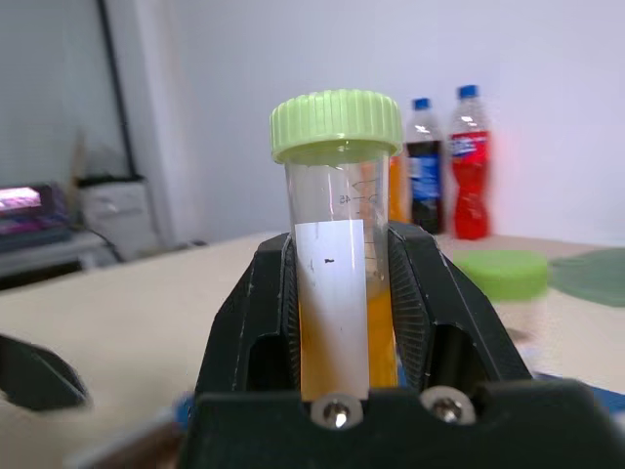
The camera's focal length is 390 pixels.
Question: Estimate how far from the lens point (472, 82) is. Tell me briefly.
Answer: That's 62.3 centimeters.

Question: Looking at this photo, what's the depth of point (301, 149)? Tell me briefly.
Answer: It's roughly 8.4 centimeters from the lens.

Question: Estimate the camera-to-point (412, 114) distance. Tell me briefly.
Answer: It's about 71.3 centimeters away.

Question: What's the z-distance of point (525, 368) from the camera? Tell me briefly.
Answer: Somewhere near 6.6 centimeters.

